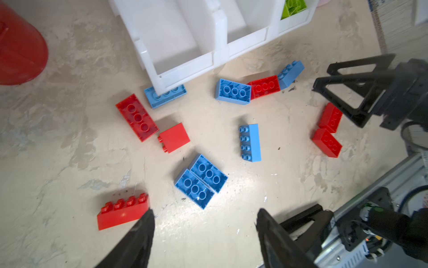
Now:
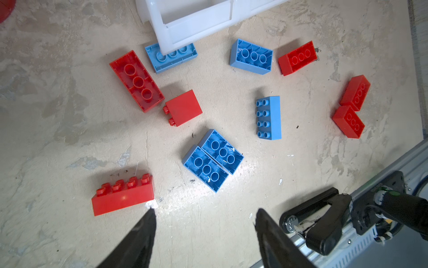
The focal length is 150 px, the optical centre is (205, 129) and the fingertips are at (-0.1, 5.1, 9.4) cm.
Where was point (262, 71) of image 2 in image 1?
[243, 103]
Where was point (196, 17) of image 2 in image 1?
[184, 67]
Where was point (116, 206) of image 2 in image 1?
[117, 222]
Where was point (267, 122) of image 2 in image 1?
[248, 146]
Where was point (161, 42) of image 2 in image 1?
[156, 87]
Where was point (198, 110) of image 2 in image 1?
[186, 139]
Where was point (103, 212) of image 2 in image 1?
[106, 227]
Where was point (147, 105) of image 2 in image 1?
[144, 136]
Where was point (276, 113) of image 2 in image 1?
[256, 138]
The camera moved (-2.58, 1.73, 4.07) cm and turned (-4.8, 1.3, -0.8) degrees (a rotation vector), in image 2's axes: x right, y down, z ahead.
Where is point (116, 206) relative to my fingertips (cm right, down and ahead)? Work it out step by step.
In image 1: (117, 222)
Lens distortion: small
Without the rotation = (117, 222) rotated by (4.8, -1.3, 0.8) degrees = (115, 205)
Disparity in x = 115 - 116 = -1 px, too small to triangulate
Depth by eye: about 17.1 cm
Right of the camera: about -10.1 cm
Down from the camera: about 8.2 cm
From the fingertips = (right, down, depth) - fingertips = (-10.1, 8.2, 17.1) - (-0.1, 5.1, 9.4) = (-10.0, 3.1, 7.7) cm
Between the fingers? no
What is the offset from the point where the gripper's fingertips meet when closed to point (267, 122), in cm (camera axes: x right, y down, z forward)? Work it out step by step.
In image 1: (248, 146)
Lens distortion: small
Without the rotation = (248, 146) rotated by (4.8, -1.3, 0.8) degrees = (244, 134)
Disparity in x = 244 - 267 = -23 px
Pixels from centre = 244 - 205 = 39 px
Depth = (focal length * move right - pixels from centre * move ahead) / disparity = (150 * (-2.58) - 39 * 4.07) / (-23) = (-387 - 158.73) / (-23) = -545.73 / (-23) = 23.7 cm
Right of the camera = (x - centre x) * depth / focal length = (267 - 205) * 23.7 / 150 = 9.8 cm
Down from the camera = (y - centre y) * depth / focal length = (122 - 129) * 23.7 / 150 = -1.1 cm
From the fingertips = (right, down, depth) - fingertips = (9.8, -1.1, 23.7) - (-0.1, 5.1, 9.4) = (9.9, -6.2, 14.3) cm
Between the fingers? no
